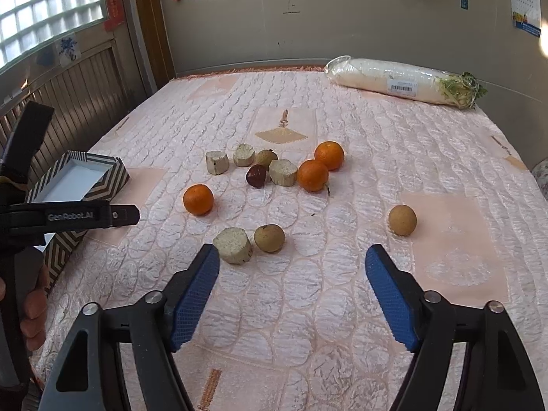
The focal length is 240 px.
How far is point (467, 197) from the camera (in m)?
0.223
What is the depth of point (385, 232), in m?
0.207
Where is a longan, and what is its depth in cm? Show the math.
Position in the image: (270, 237)
Edge pixels: (253, 232), (284, 243)
Apparent size = sqrt((284 - 253)^2 + (243 - 232)^2) = 33 px
Physical size ≈ 2.7 cm
Depth = focal length * physical size / apparent size = 240 * 2.7 / 33 = 19.6 cm
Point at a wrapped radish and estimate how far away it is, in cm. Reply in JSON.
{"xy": [399, 80], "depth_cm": 38.6}
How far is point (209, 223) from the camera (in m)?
0.231
